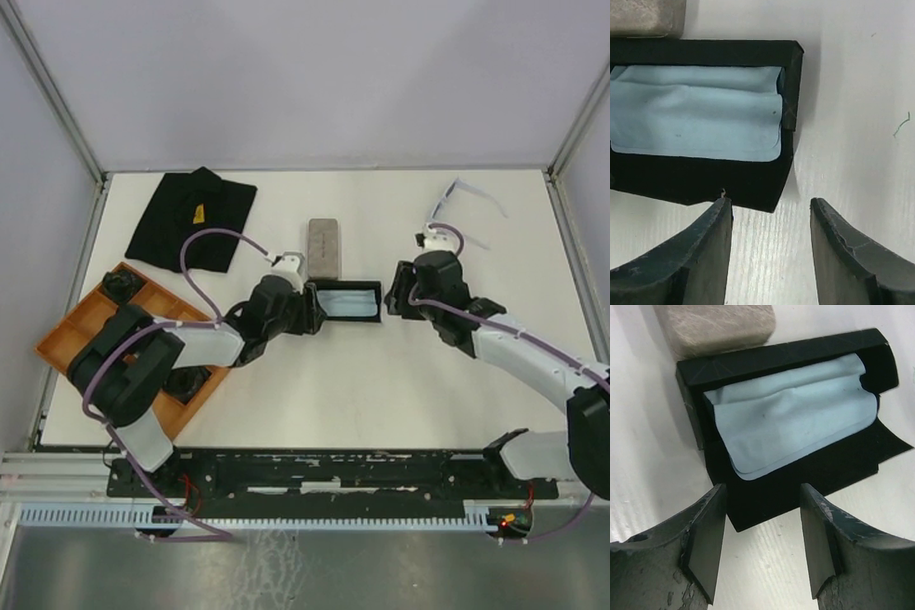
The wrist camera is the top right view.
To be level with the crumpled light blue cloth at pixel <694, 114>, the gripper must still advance 4.3in.
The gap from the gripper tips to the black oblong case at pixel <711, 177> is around 4.0in.
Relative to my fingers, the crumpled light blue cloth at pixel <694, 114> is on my left.
